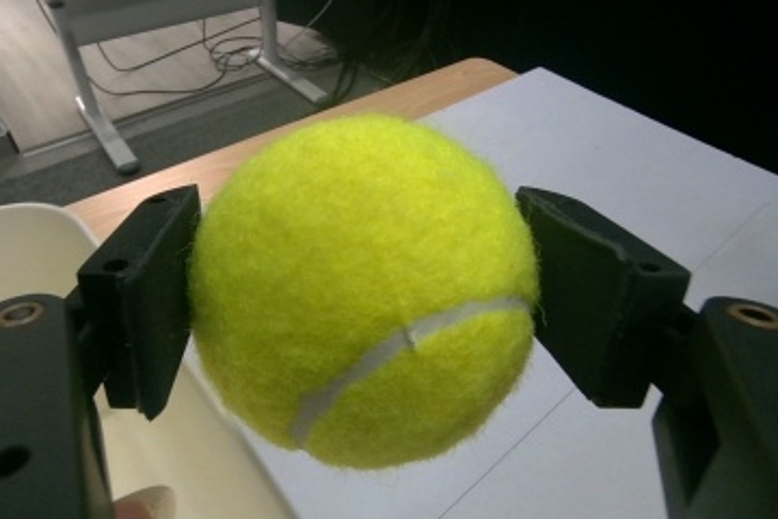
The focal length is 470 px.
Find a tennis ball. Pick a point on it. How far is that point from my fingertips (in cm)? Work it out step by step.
Where the fingertips would meet: at (346, 239), depth ≈ 10.8 cm
Tennis ball: at (361, 267), depth ≈ 5.8 cm
Forward = object depth - fingertip depth = 5.8 - 10.8 = -5.0 cm
Right of the fingertips ≈ 0.0 cm
Down from the fingertips ≈ 0.6 cm
Straight-line distance = √(forward² + right² + down²) = √((-5.0)² + 0.0² + 0.6²) = 5.0 cm
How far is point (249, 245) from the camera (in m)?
0.063
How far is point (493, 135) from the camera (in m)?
0.522
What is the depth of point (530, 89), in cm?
59.5
